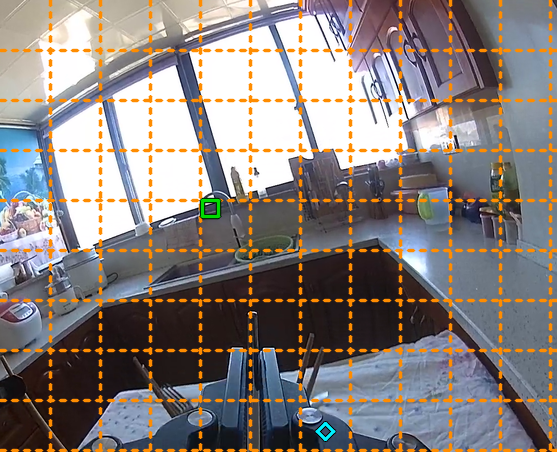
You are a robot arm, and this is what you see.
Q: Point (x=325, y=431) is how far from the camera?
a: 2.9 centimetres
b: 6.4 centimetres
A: b
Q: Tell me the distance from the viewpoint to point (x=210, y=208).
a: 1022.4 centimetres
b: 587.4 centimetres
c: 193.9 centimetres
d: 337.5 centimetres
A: c
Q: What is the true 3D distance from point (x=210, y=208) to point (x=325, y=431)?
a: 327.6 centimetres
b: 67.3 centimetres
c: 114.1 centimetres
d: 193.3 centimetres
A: d
